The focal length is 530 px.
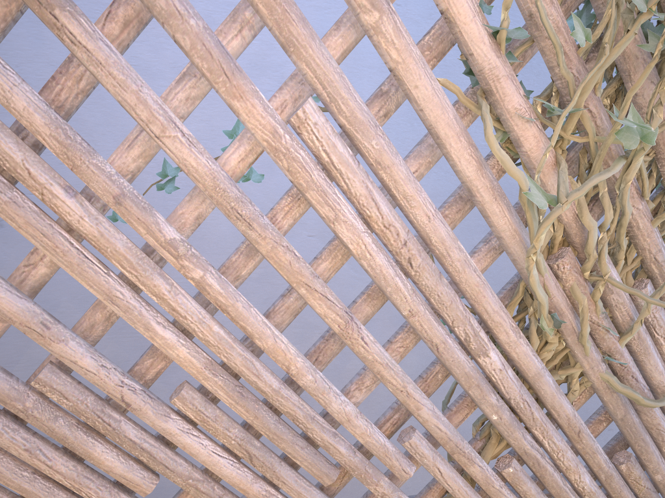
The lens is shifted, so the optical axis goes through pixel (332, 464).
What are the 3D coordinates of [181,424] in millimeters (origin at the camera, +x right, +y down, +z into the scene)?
(-183, -47, 647)

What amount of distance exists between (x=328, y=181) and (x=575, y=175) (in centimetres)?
39

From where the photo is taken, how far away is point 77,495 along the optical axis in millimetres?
658

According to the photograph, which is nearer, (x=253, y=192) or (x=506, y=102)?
(x=506, y=102)

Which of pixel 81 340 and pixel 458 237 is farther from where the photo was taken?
pixel 458 237

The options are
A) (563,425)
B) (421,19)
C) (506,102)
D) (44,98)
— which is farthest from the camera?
(421,19)

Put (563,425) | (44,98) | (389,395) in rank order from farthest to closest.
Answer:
(389,395), (563,425), (44,98)

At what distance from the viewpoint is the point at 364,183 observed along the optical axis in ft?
1.96

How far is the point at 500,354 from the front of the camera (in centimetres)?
75

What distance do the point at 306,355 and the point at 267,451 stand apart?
0.15m

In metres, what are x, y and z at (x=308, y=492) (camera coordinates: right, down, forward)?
(-0.03, 0.04, 0.74)

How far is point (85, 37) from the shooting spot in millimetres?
474

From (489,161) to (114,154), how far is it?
18.1 inches

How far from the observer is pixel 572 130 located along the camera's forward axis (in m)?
0.67

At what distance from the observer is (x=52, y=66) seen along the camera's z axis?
1626 millimetres

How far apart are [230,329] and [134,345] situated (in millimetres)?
360

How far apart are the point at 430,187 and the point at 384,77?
0.38 m

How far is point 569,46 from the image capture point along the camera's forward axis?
1.99ft

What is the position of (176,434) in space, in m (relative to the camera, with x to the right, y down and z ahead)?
(-0.19, -0.03, 0.65)

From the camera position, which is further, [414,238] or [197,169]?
[414,238]

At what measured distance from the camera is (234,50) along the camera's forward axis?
22.2 inches

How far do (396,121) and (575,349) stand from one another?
1.51 meters

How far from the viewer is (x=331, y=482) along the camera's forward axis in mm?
743
